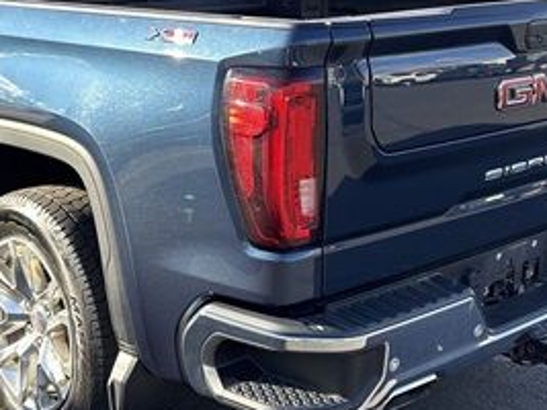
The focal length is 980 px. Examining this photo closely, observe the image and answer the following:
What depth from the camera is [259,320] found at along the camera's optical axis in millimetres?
2577

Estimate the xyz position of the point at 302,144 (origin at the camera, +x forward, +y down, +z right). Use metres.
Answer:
(2.46, -0.15, 0.07)

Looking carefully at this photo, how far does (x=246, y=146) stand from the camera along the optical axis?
2478 millimetres

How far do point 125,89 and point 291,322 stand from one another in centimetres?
80

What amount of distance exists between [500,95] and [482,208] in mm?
345

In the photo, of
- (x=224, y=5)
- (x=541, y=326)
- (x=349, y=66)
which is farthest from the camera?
(x=224, y=5)

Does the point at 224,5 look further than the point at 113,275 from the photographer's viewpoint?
Yes

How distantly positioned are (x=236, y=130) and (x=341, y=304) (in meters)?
0.57

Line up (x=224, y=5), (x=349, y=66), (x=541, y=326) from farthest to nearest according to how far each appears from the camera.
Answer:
(x=224, y=5) → (x=541, y=326) → (x=349, y=66)

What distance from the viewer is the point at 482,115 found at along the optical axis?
288 centimetres

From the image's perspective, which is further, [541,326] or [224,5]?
[224,5]

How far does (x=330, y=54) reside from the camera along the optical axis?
8.05 feet

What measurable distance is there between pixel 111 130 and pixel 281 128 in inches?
23.3

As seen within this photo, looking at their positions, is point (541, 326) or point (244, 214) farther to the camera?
point (541, 326)

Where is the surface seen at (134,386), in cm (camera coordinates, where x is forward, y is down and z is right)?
(295, 54, -42)

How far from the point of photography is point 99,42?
2830 millimetres

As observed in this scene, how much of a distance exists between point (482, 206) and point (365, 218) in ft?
1.67

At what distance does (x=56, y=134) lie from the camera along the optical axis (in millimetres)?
2967

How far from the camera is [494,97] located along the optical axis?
2.90 meters

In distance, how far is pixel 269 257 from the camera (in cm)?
252

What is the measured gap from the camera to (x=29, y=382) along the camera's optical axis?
3.37 metres

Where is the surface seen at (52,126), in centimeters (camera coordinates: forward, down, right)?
(297, -24, -68)

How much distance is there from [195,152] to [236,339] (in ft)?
1.63
